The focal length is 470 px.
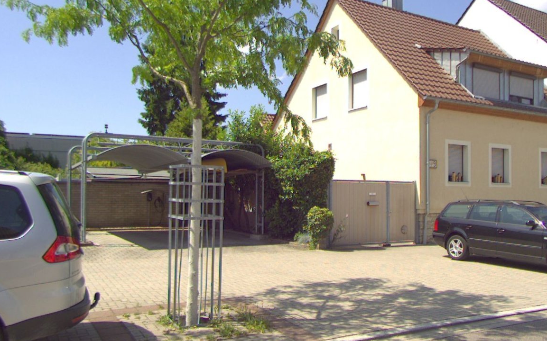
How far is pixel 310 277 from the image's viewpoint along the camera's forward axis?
27.5 feet

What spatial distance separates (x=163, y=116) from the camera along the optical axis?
147 feet

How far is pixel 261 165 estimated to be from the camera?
50.8 ft

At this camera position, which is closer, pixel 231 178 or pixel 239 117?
pixel 239 117

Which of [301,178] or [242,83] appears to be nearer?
[242,83]

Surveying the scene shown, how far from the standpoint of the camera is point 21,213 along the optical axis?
13.2 ft

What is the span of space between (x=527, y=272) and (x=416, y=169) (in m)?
6.65

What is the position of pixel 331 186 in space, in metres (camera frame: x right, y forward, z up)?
(1.79, 14.23, -0.47)

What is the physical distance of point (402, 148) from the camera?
53.5 feet

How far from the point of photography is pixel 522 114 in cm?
1833

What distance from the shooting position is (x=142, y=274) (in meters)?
8.60

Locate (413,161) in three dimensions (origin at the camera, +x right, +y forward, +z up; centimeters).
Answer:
(480, 1587, 28)

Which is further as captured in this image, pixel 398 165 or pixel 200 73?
pixel 398 165

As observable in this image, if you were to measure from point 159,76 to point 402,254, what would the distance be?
8.46 meters

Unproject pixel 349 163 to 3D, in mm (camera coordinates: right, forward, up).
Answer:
(3105, 18818, 286)

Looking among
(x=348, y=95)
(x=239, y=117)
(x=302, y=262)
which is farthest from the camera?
(x=348, y=95)

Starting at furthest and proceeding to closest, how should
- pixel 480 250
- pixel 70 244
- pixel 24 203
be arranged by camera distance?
pixel 480 250
pixel 70 244
pixel 24 203

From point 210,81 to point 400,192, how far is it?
36.2 feet

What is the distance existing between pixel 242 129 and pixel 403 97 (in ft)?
18.8

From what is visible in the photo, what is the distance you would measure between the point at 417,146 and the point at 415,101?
1.47m

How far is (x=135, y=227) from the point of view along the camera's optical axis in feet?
60.9

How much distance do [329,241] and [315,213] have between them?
1.33m

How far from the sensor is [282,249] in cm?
1237
